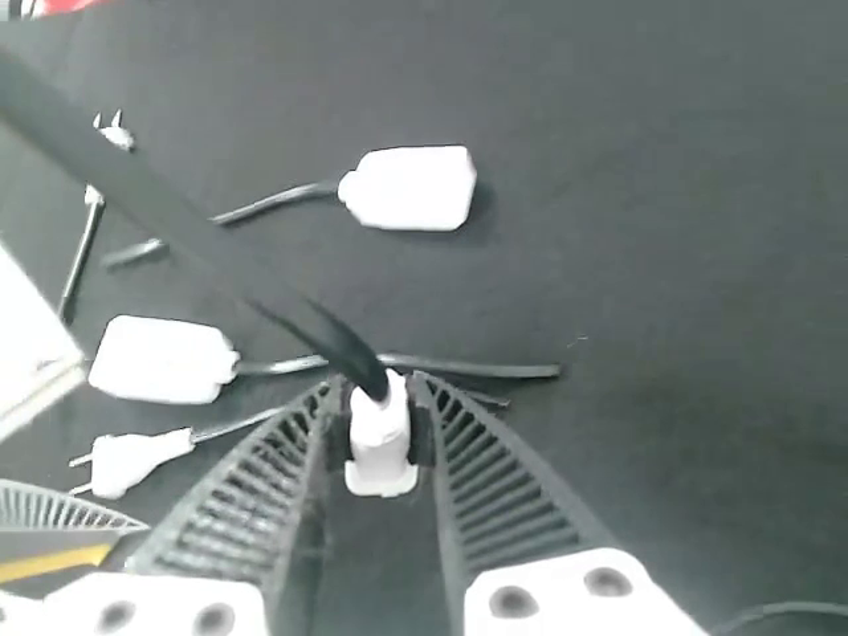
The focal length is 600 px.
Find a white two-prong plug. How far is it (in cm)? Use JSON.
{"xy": [378, 451], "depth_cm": 11.6}
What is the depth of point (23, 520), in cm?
19.4
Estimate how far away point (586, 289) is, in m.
0.234
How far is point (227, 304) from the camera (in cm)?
26.7
